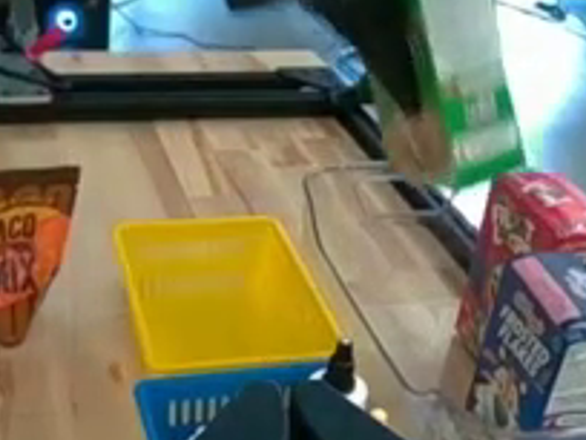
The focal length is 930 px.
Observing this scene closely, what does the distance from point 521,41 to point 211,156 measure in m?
3.294

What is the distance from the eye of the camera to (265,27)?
341.0cm

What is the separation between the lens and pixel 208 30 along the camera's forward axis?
331.9 cm

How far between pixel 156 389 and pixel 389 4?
0.716 feet

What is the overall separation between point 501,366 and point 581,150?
2668 millimetres

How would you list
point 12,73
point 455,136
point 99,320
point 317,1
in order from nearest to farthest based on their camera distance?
point 317,1 → point 455,136 → point 99,320 → point 12,73

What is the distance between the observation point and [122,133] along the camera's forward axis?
2.791 ft

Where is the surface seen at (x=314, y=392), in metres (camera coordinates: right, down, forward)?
(0.002, 0.019, 0.102)

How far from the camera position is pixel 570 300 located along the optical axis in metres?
0.448

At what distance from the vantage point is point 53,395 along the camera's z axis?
0.533m

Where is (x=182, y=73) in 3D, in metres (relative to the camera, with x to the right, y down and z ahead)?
(-0.114, -0.147, 0.952)

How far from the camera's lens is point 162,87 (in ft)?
3.019

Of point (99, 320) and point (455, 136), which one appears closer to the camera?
point (455, 136)

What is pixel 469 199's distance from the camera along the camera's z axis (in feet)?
2.663

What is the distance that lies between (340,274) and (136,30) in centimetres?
269.3

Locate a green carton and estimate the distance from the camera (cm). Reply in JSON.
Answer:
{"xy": [452, 70], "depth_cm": 46.5}

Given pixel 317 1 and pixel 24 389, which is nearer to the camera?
pixel 317 1

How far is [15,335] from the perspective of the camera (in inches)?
22.36
